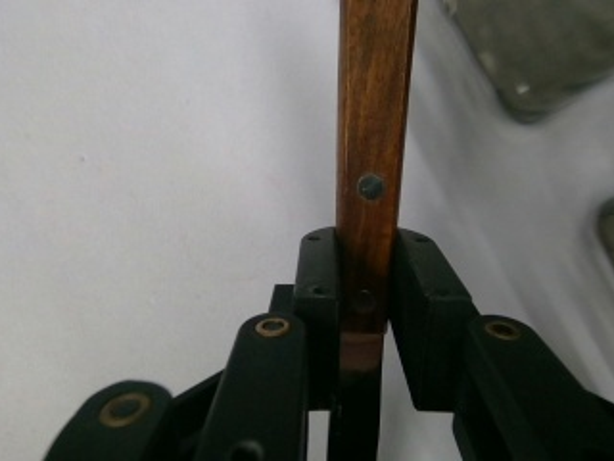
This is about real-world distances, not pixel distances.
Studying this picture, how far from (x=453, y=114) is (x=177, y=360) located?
12.3 centimetres

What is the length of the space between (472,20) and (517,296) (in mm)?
87

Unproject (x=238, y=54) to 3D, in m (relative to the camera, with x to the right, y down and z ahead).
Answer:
(-0.023, -0.060, 0.143)

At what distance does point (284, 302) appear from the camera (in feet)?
0.270

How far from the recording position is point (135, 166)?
146mm

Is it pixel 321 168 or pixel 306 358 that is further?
pixel 321 168

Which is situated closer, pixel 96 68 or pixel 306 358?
pixel 306 358

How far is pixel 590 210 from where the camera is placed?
0.129 meters

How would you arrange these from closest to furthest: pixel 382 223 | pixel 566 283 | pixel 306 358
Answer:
pixel 306 358 → pixel 382 223 → pixel 566 283

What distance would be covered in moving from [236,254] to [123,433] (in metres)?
0.091

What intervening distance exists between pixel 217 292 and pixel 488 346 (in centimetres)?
9.8

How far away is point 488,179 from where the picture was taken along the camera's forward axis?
0.436 feet

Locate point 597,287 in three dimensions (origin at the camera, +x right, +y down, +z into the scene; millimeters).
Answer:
(93, 18, 129)

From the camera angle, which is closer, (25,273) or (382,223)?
(382,223)

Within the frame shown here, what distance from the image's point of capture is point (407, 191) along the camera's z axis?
13.5cm

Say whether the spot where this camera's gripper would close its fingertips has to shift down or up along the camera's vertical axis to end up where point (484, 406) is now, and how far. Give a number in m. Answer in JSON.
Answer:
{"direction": "down", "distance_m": 0.020}

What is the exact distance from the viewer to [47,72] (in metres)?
0.150

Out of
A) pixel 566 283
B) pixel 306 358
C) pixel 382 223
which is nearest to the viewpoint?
pixel 306 358

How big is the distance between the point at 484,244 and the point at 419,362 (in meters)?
0.072

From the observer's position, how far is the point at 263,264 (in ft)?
0.459

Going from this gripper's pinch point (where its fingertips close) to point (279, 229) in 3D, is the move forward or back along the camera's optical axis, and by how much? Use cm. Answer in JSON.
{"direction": "forward", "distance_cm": 2.8}

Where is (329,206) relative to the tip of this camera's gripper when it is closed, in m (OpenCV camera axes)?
(-0.005, -0.014, 0.026)

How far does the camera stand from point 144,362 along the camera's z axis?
5.66 inches

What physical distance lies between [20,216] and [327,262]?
0.414 feet

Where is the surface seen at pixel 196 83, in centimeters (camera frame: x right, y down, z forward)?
(-3.8, -5.0, 14.4)

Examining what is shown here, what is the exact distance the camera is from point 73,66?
0.490 ft

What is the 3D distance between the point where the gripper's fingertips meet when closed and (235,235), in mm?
47
